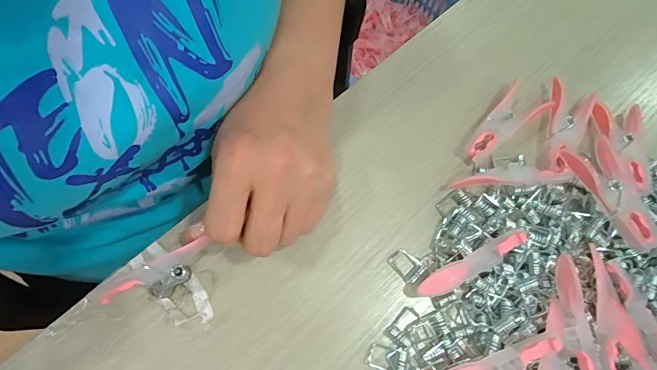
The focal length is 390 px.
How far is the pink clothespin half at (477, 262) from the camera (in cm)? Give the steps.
Edges: (417, 295), (526, 234)
Physical size: about 7.8 cm
Size in pixels = sqrt((526 - 417)^2 + (295 - 234)^2) = 125 px
Distance = focal length * physical size / size in pixels = 390 * 7.8 / 125 = 24.3 cm
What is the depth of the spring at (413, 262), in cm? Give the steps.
Edges: (396, 250), (422, 280)
Physical size: about 2.5 cm
Size in pixels = sqrt((422 - 396)^2 + (280 - 250)^2) = 40 px
Distance = focal length * physical size / size in pixels = 390 * 2.5 / 40 = 24.4 cm
